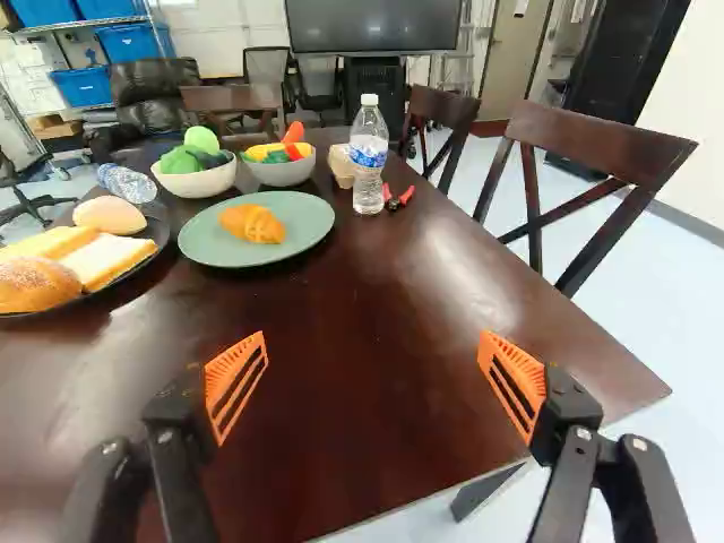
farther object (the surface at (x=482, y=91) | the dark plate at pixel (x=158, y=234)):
the surface at (x=482, y=91)
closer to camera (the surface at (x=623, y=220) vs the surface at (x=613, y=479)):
the surface at (x=613, y=479)
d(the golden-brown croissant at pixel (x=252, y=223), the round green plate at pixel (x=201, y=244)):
9.2 centimeters
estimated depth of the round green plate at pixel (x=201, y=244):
43.4 centimeters
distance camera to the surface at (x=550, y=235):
181.9 centimeters
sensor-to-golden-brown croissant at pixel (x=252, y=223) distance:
42.7 centimeters
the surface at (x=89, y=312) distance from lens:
33.6 centimeters
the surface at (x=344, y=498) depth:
19.2 centimeters
